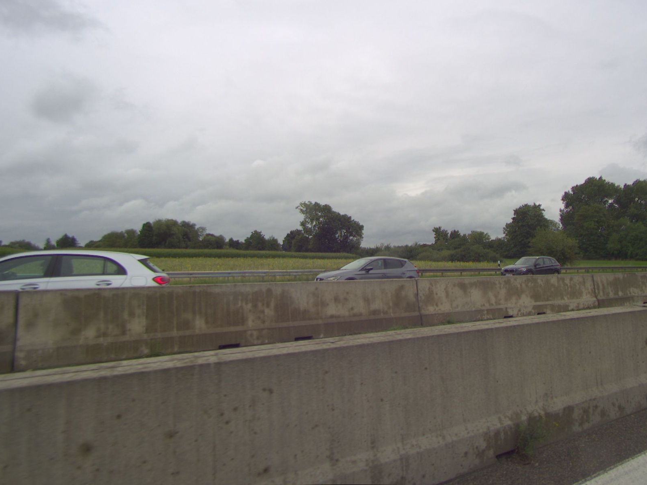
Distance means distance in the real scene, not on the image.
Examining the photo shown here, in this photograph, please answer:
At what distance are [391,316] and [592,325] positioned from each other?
3.93m

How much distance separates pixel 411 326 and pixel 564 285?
204 inches

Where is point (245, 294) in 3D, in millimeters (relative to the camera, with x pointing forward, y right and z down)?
(6106, -1166, 759)

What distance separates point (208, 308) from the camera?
5.88 m

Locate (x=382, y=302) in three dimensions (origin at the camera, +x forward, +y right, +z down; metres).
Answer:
(7.19, 1.08, 1.06)

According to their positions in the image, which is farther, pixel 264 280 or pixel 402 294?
pixel 402 294

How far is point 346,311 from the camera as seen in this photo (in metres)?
6.79

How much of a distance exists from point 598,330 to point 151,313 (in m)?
5.25

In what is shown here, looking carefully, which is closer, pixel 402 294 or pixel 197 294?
pixel 197 294

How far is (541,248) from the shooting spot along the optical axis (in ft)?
244

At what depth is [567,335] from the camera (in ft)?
10.7

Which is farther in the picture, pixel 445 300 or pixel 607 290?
pixel 607 290

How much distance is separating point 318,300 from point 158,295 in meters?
2.41

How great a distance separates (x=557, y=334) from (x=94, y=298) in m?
5.23

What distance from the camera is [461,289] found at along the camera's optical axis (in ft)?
26.5

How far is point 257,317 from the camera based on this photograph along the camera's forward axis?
6144mm

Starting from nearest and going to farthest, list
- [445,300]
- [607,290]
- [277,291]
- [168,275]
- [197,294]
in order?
[197,294] → [277,291] → [168,275] → [445,300] → [607,290]

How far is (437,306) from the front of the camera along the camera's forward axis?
7.71 metres

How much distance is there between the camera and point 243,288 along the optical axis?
6125mm

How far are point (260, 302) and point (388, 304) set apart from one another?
7.87 feet

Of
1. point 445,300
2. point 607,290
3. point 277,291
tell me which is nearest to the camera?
point 277,291

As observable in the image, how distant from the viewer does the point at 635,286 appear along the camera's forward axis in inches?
440

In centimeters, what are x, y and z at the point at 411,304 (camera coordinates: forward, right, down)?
(742, 166, 114)
